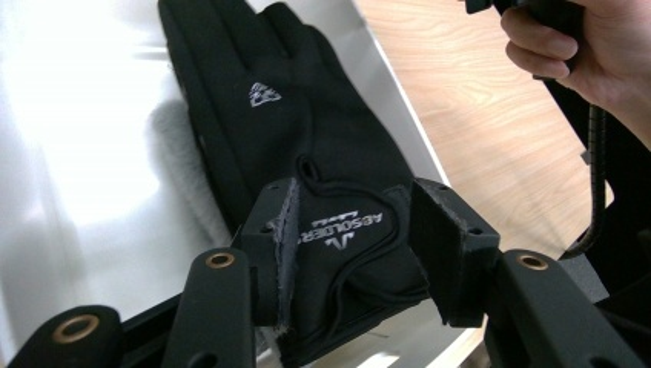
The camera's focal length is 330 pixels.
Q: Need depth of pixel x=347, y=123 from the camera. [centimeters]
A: 17.5 centimeters
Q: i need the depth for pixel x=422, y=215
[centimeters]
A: 9.3 centimeters
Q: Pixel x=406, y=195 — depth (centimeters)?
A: 16.7 centimeters
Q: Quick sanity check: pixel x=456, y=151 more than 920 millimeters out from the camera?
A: Nope
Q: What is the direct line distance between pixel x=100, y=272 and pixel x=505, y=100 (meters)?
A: 0.555 meters
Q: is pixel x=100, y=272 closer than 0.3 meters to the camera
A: Yep
